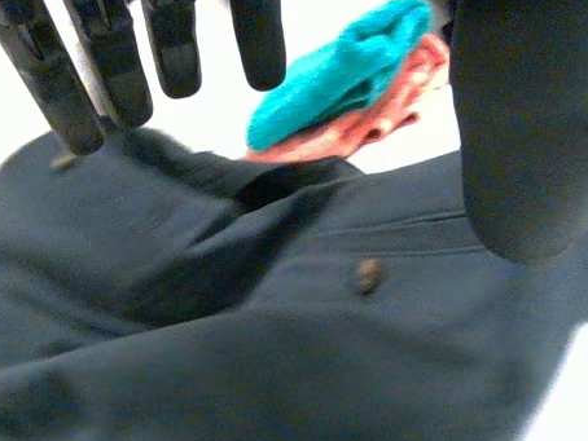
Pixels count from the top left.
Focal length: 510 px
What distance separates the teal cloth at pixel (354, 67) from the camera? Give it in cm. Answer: Depth: 48.0cm.
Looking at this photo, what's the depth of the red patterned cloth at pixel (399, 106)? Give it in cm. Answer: Estimated at 55.1cm.
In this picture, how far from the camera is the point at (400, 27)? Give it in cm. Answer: Its depth is about 51.5cm.
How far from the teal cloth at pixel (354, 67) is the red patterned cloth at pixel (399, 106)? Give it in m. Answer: The distance is about 0.093m.
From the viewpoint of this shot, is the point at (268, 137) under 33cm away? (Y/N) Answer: N
